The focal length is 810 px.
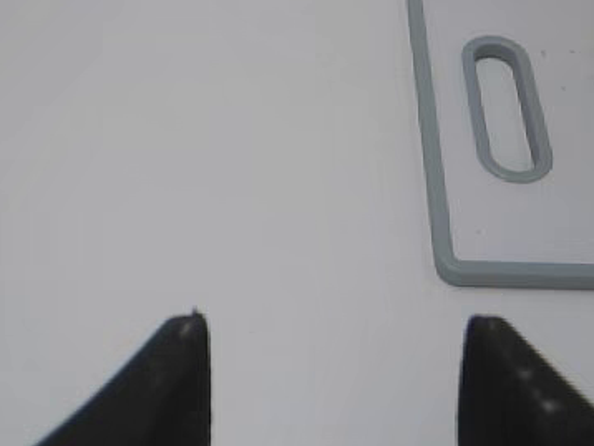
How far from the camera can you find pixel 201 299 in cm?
38.8

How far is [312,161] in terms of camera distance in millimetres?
437

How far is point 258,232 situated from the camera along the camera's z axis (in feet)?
1.345

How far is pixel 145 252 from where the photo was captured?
0.402 m

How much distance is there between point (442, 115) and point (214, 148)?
128 mm

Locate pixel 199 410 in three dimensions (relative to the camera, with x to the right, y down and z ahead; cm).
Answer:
(-1.3, 2.5, 11.1)

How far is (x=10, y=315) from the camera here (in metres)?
0.382

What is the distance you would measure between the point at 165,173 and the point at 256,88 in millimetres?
78

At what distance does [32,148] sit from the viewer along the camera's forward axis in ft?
1.443

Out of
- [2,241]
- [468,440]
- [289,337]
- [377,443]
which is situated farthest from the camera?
[2,241]

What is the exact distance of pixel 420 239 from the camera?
40.9cm

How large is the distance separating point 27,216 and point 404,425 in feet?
0.690

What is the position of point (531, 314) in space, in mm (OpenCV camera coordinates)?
(111, 43, 385)

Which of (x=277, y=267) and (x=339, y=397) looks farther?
(x=277, y=267)

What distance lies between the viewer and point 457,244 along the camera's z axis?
0.402 metres

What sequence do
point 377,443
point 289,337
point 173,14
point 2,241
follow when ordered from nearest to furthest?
point 377,443
point 289,337
point 2,241
point 173,14

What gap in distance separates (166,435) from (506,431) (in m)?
0.039

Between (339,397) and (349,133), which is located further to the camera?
(349,133)

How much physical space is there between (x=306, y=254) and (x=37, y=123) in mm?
170

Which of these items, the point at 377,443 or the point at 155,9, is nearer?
the point at 377,443

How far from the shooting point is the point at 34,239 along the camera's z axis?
406 millimetres

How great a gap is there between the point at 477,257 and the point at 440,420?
0.274 ft

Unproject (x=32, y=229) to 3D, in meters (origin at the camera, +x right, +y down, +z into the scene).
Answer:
(-0.131, 0.003, 0.409)
